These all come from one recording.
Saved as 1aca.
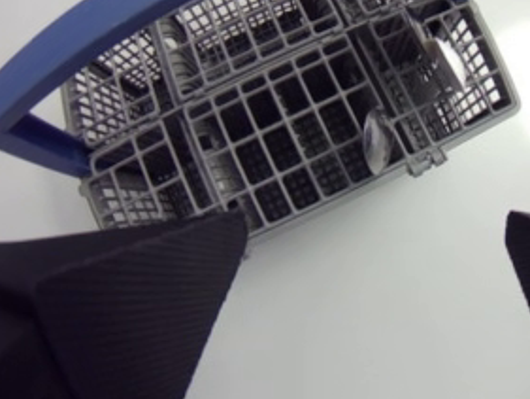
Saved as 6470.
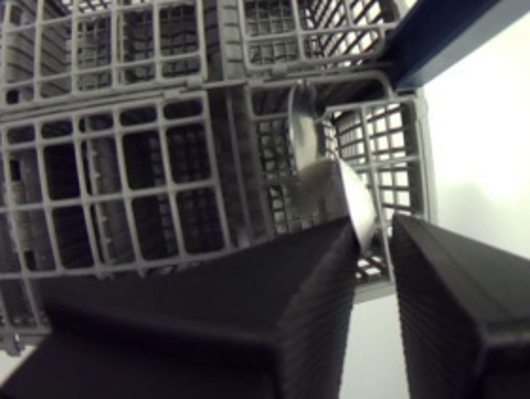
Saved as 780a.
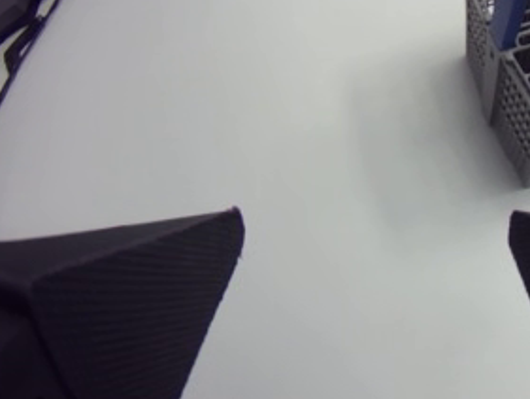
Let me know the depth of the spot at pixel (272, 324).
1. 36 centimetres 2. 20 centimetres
1

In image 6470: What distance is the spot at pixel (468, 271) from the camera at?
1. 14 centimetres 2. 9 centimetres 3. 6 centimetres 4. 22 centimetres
3

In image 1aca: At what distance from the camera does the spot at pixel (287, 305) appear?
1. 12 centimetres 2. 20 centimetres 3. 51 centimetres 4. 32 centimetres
4

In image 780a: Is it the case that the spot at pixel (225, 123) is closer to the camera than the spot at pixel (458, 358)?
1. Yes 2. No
2

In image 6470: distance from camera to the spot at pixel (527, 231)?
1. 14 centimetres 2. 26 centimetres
2

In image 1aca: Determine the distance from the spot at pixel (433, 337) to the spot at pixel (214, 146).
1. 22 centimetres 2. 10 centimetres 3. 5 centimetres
1

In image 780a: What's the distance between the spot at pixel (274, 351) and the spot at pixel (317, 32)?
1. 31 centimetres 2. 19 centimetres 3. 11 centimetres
1

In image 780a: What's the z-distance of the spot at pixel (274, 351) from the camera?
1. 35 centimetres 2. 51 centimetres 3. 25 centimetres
1

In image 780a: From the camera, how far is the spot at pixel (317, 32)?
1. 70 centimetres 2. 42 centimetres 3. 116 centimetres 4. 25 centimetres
2

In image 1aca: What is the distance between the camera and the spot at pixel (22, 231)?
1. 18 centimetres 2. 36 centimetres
2

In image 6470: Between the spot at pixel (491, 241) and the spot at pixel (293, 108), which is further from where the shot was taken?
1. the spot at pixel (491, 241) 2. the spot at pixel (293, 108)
1

